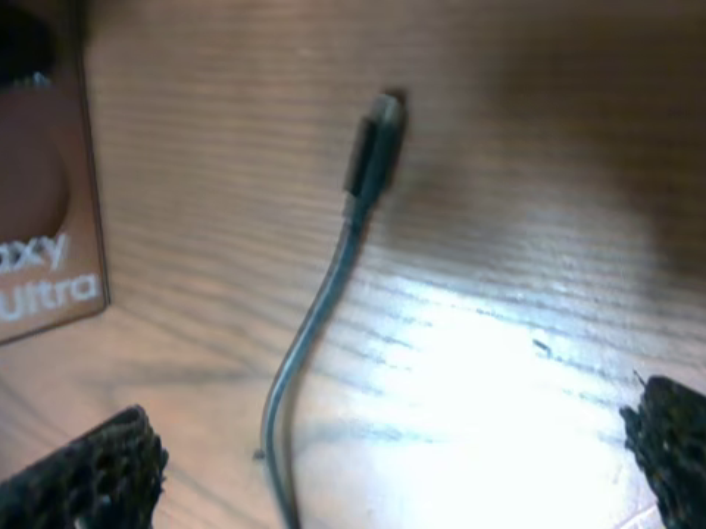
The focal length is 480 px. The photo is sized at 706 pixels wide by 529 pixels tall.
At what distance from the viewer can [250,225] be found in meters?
0.170

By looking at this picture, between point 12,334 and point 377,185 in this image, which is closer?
point 377,185

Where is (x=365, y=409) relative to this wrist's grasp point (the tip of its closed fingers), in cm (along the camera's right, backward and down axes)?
(-0.1, -7.0, 1.6)

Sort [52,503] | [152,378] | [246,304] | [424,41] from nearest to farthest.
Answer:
[52,503], [424,41], [246,304], [152,378]

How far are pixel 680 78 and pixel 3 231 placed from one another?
0.214m

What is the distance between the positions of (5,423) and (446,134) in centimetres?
29.7

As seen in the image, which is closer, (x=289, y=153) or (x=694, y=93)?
(x=694, y=93)

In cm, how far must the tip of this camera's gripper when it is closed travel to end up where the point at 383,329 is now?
6.1

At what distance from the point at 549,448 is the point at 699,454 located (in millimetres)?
68

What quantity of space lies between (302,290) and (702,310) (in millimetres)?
117

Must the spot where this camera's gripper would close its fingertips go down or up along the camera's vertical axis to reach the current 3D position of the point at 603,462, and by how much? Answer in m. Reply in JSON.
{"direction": "down", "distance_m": 0.022}

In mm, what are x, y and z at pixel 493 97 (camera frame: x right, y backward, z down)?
(37, -124, -44)

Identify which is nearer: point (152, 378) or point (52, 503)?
point (52, 503)

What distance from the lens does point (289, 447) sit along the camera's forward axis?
18.5 centimetres

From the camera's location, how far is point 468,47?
0.407 ft

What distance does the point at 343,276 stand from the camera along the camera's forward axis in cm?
15.7

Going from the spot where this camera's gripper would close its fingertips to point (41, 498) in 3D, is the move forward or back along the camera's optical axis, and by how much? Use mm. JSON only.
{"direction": "back", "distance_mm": 26}

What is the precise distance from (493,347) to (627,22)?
0.090 metres

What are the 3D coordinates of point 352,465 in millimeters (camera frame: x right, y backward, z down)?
(0, -173, 73)

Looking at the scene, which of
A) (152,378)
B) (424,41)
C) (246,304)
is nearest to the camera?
(424,41)

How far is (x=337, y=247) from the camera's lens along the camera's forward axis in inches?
6.12

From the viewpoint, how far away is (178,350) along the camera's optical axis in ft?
0.660

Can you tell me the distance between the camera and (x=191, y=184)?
17.7cm

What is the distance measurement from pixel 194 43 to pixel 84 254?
9.8 cm

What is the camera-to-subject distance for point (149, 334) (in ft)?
0.680

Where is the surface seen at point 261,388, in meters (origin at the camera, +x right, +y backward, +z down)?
(-0.035, -0.185, 0.048)

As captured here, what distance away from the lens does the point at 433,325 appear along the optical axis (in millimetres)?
146
